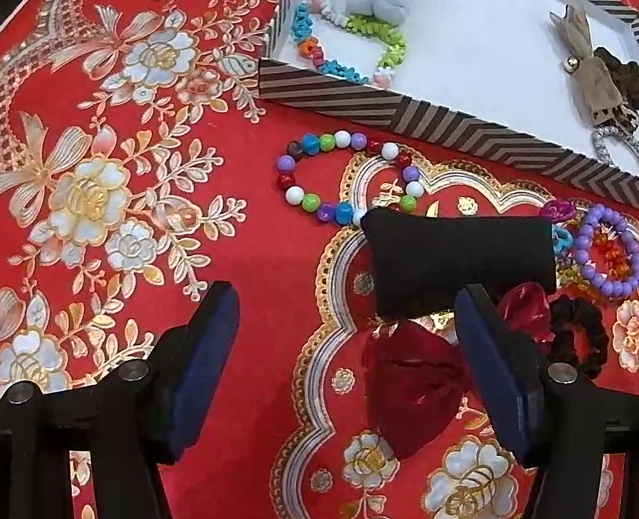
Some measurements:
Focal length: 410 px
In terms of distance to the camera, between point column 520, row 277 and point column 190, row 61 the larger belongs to point column 190, row 61.
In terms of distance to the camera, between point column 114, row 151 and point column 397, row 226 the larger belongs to point column 114, row 151.
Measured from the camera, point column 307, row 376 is 195 mm away.
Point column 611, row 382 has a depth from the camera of 208 mm.
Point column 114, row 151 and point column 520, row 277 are 230 mm apart.
